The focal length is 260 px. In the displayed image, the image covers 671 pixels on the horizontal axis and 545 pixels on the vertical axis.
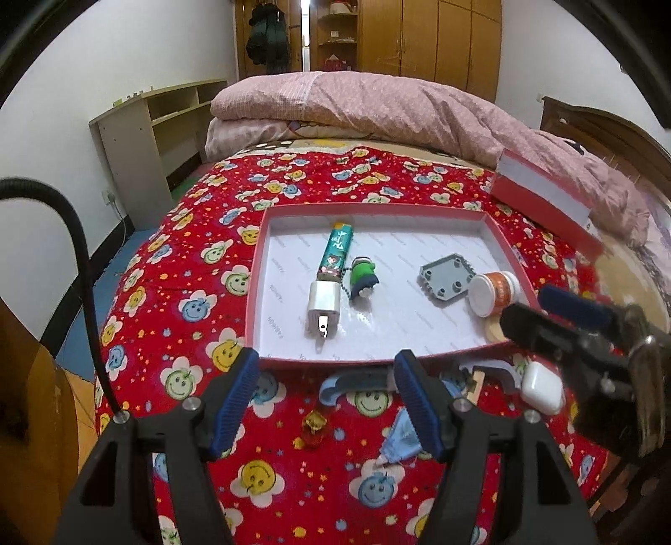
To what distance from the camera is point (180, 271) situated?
0.836ft

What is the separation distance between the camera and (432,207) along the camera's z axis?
278 millimetres

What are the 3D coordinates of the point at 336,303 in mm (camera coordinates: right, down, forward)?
(9, 14, 205)

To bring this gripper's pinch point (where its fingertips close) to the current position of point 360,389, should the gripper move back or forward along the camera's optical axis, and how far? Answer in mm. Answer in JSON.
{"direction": "forward", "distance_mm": 54}

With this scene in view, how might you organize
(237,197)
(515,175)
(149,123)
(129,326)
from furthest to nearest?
1. (149,123)
2. (515,175)
3. (237,197)
4. (129,326)

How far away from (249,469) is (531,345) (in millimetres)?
196

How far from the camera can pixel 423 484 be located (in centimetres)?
13.9

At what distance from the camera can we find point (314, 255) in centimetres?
26.8

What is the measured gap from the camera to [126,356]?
0.622 feet

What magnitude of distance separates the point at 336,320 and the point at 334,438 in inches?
3.76

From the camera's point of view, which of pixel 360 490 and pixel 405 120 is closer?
pixel 360 490

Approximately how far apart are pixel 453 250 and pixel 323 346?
0.192 meters

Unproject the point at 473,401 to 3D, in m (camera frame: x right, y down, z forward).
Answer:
(0.120, 0.092, 0.167)

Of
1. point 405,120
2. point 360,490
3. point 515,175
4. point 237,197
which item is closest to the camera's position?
point 360,490

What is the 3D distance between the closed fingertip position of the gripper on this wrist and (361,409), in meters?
0.081

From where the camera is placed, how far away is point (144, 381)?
178 millimetres

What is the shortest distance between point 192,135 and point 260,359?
7.043ft

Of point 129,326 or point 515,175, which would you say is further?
point 515,175

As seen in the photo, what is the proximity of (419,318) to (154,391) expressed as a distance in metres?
0.248

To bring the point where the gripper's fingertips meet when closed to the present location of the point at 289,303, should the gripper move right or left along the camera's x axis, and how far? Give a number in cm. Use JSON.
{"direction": "left", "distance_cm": 3.2}

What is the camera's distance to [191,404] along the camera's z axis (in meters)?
0.071

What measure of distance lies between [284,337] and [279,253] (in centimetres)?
9.8

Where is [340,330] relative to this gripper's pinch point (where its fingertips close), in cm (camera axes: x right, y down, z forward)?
(1.3, 0.3, 8.7)

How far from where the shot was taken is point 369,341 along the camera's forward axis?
21.1cm

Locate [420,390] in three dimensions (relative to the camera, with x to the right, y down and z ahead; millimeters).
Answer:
(35, 38, 85)

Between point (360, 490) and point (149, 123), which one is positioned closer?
point (360, 490)

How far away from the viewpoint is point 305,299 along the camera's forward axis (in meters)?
0.235
